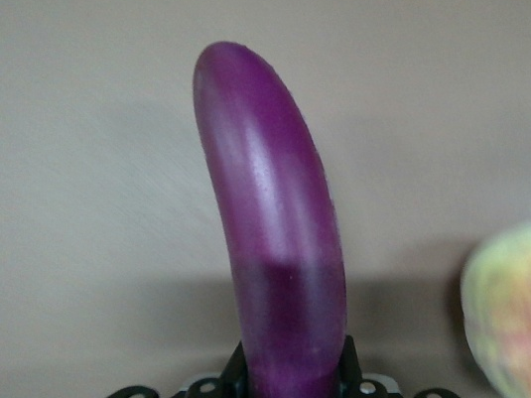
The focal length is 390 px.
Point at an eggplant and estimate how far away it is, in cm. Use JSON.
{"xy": [265, 168], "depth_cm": 9.9}
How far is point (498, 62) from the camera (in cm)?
21.6
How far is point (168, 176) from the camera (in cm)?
18.6
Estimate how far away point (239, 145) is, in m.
0.099
